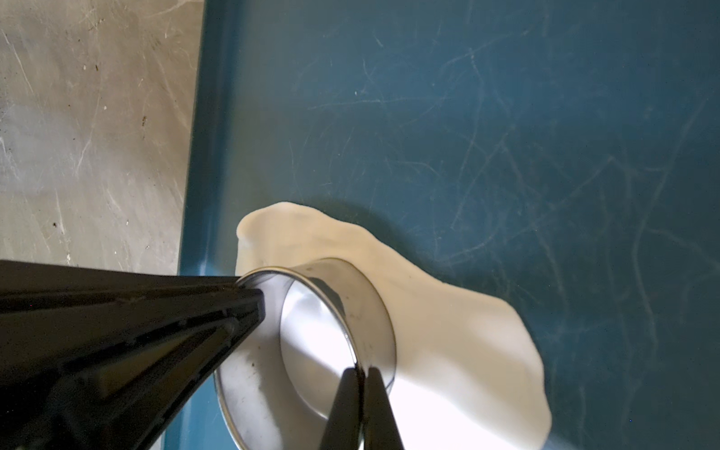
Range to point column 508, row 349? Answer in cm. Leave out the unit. 10.6
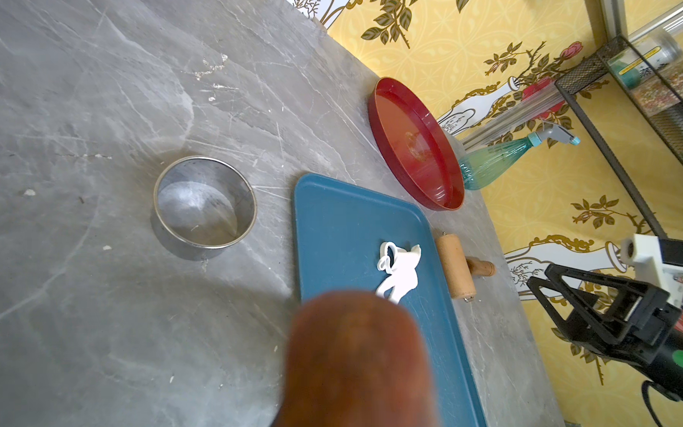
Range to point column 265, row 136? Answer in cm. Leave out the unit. 29.3
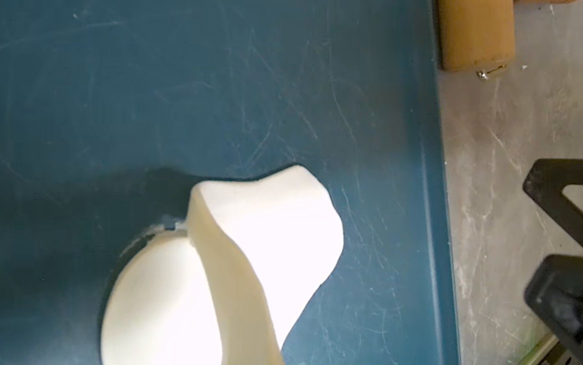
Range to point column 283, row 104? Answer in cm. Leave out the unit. 17.7
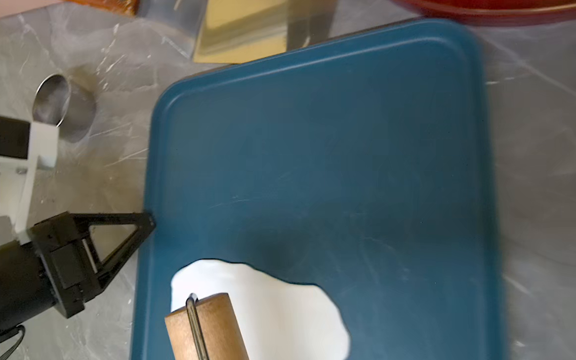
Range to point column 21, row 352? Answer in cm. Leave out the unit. 33.0
